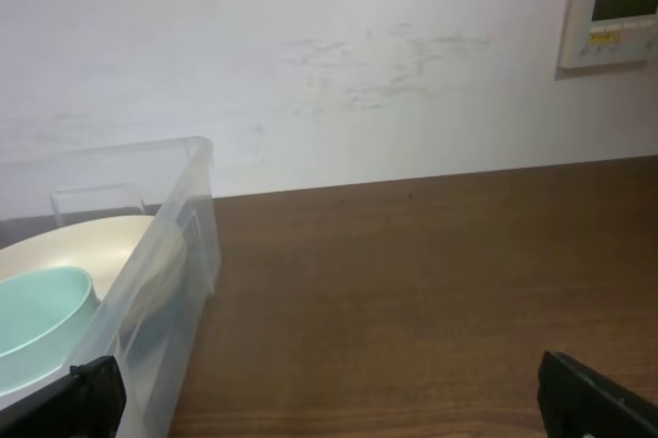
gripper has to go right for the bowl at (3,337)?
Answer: No.
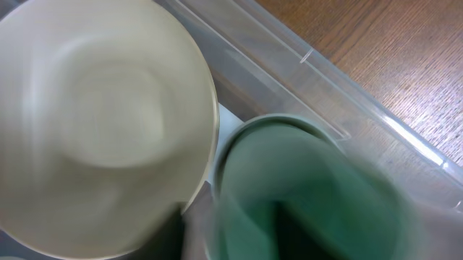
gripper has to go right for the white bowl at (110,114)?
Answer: No.
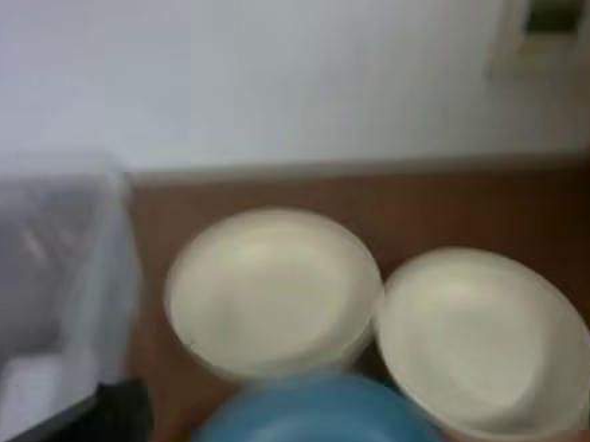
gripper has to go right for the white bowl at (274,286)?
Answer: No.
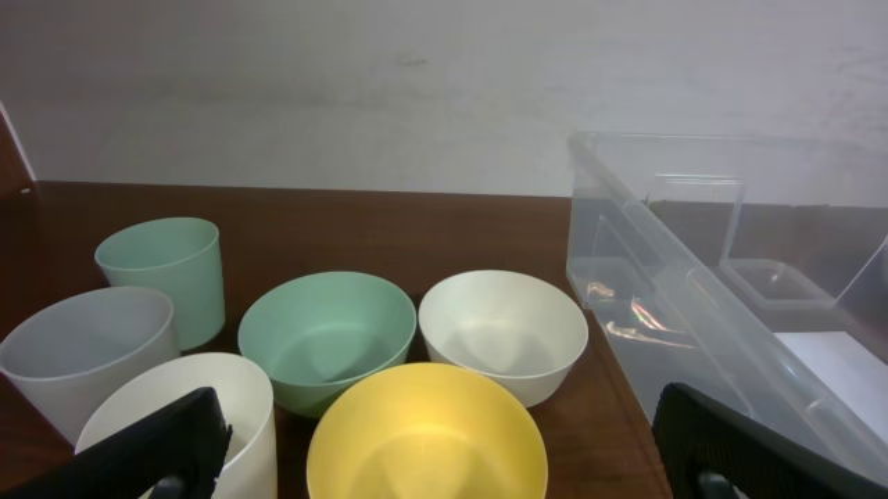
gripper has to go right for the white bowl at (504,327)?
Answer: Yes.
